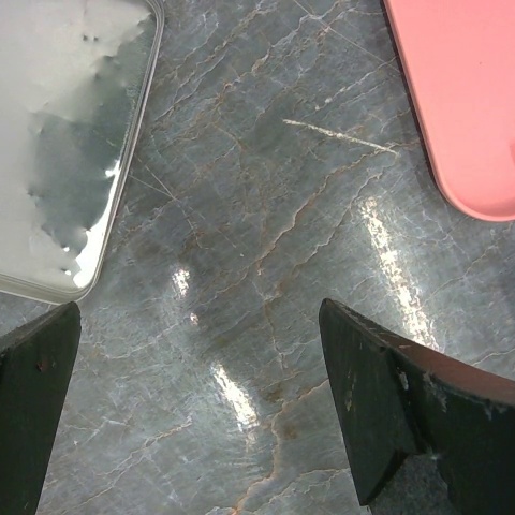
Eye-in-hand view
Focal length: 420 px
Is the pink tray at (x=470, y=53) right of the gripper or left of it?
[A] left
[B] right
B

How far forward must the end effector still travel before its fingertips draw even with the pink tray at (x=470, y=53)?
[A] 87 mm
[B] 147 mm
B

